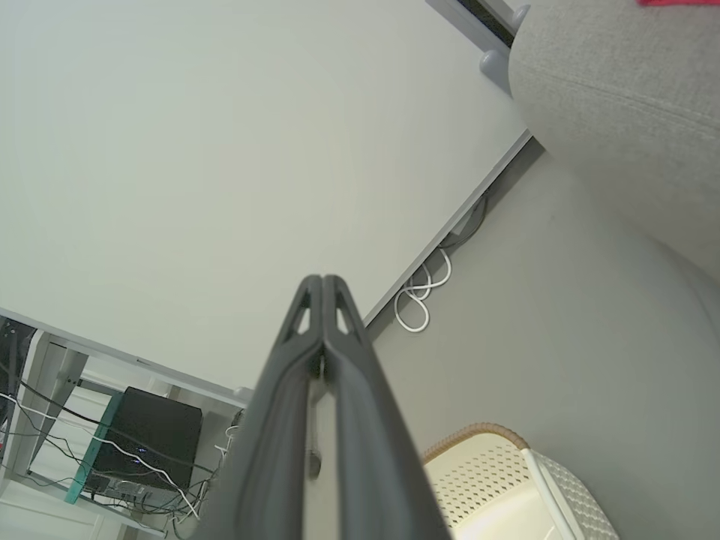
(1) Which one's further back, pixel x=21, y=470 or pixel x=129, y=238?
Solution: Pixel x=21, y=470
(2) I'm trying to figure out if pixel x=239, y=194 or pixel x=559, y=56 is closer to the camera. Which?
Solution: Pixel x=559, y=56
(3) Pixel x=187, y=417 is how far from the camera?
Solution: 215.6 cm
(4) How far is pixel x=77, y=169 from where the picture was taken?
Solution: 60.8 cm
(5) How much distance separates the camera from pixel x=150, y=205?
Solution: 67.0 cm
